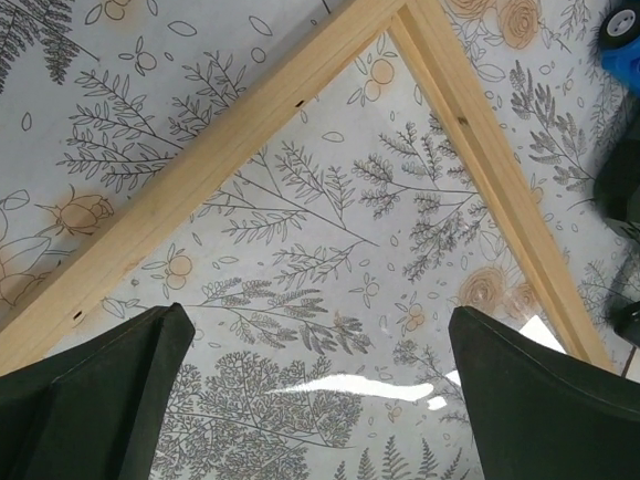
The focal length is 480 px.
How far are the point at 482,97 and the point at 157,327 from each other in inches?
7.70

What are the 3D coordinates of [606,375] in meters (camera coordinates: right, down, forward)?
(0.054, 0.026, 0.088)

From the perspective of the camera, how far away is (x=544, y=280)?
1.049 feet

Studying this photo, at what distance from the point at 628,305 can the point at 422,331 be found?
0.601ft

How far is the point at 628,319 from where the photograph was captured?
356mm

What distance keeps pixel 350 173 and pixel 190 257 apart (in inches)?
3.43

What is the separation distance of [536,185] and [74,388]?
11.20 inches

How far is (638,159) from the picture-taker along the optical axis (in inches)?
11.54

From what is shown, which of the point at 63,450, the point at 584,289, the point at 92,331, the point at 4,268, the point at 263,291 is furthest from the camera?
the point at 584,289

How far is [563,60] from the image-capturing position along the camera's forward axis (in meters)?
0.275

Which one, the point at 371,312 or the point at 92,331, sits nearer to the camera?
the point at 92,331

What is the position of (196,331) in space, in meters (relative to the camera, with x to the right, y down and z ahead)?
(-0.059, 0.044, 0.226)

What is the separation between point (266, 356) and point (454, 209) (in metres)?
0.134

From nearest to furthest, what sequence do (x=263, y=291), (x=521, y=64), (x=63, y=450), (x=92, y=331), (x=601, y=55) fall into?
1. (x=63, y=450)
2. (x=92, y=331)
3. (x=263, y=291)
4. (x=521, y=64)
5. (x=601, y=55)

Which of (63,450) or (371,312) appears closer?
(63,450)

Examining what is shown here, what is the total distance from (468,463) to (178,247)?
0.925 ft

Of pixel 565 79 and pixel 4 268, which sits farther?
pixel 565 79

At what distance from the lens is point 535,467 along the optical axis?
9.1 cm

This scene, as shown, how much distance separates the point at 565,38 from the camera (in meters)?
0.270

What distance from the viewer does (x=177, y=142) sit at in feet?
0.648

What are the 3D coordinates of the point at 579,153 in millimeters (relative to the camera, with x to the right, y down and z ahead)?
(167, -56, 304)

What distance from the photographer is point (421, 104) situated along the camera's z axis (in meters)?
0.242

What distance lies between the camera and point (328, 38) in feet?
0.658
